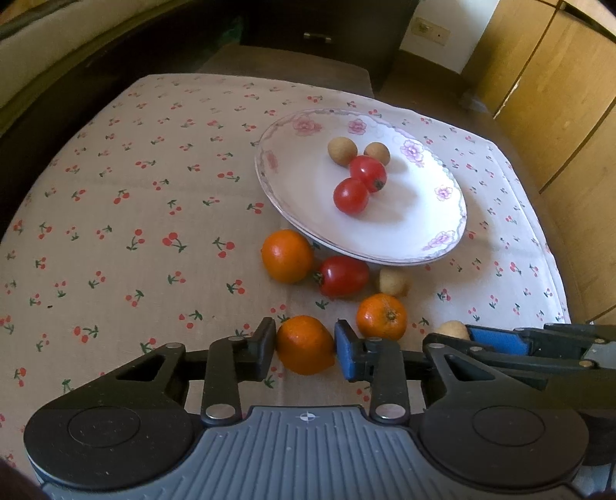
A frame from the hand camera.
Guess how far the white floral plate near (423, 234) is from the lens. Measure in centimeters.
22.6
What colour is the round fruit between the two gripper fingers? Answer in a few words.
Bright orange
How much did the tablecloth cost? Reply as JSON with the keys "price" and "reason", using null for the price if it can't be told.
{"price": null, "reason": "The photo doesn't show what the tablecloth cost."}
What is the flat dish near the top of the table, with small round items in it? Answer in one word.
Plate
